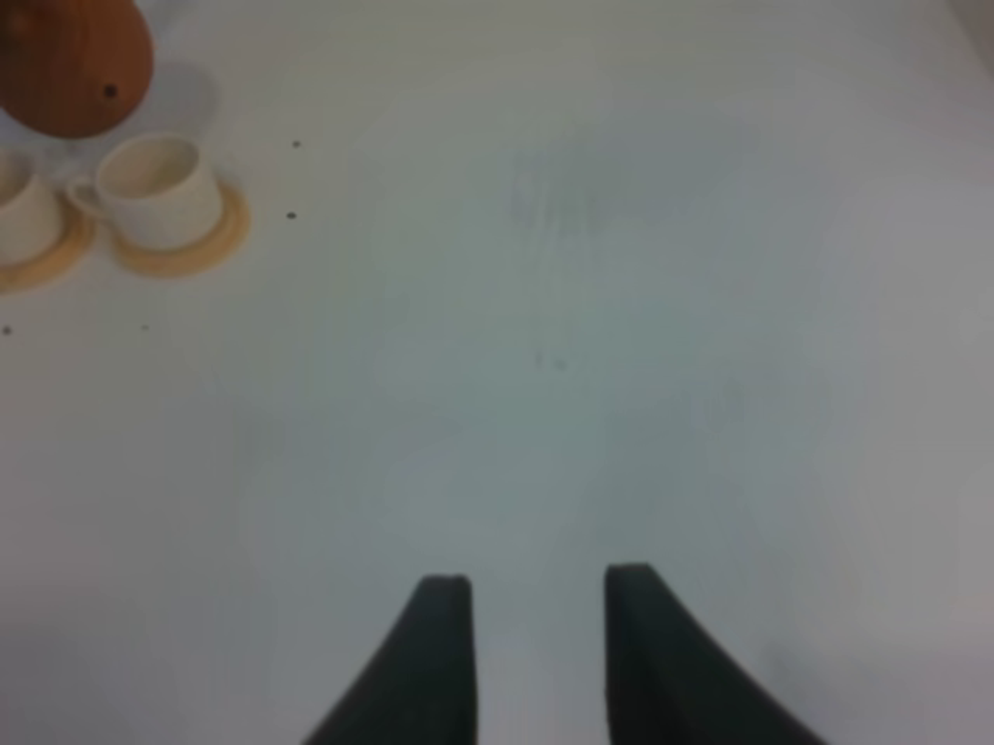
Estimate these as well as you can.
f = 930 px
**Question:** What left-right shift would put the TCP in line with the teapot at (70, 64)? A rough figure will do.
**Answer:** 21 cm left.

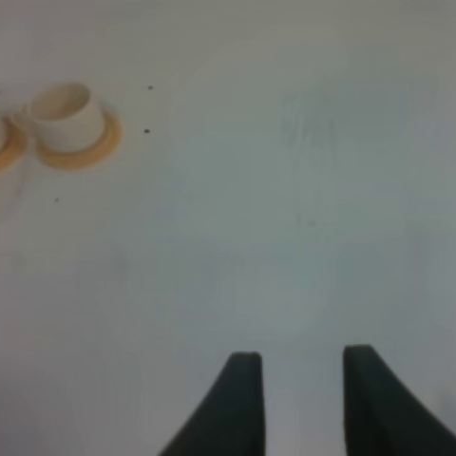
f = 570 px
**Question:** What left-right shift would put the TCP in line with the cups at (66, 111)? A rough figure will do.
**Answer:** 17 cm left.

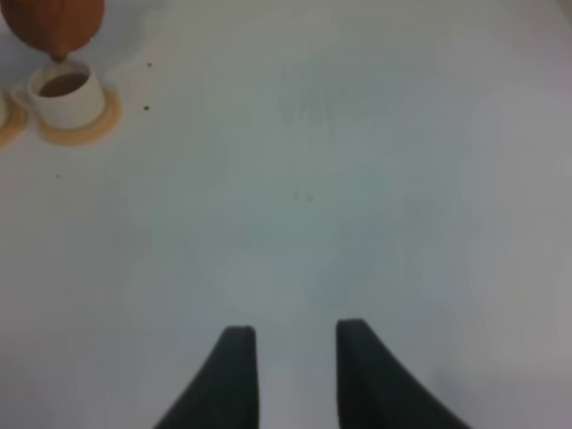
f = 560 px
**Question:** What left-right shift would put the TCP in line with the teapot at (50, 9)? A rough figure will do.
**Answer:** 16 cm left.

